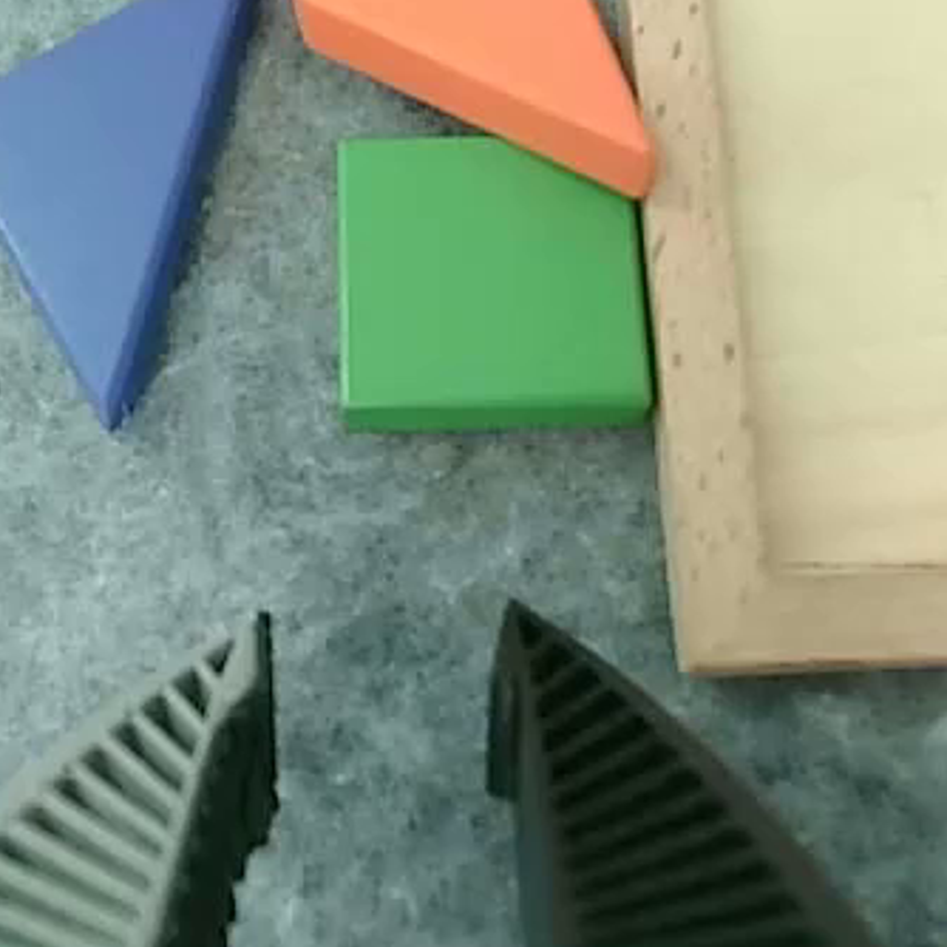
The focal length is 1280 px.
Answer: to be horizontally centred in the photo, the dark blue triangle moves right.
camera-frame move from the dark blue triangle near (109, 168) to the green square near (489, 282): 44 millimetres to the right, 14 millimetres down and 7 millimetres back
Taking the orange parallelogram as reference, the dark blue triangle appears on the left side in the photo.
